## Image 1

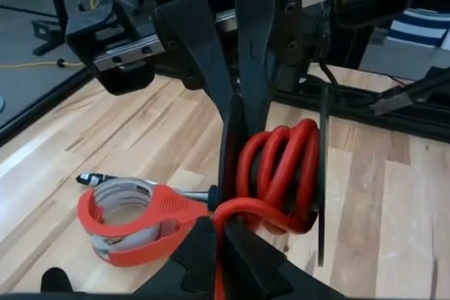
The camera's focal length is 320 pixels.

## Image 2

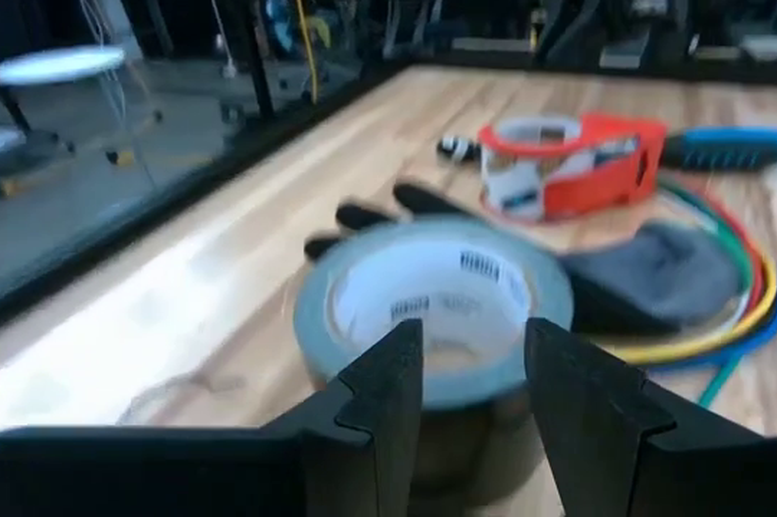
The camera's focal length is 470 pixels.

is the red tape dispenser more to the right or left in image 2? right
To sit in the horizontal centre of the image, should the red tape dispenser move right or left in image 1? right
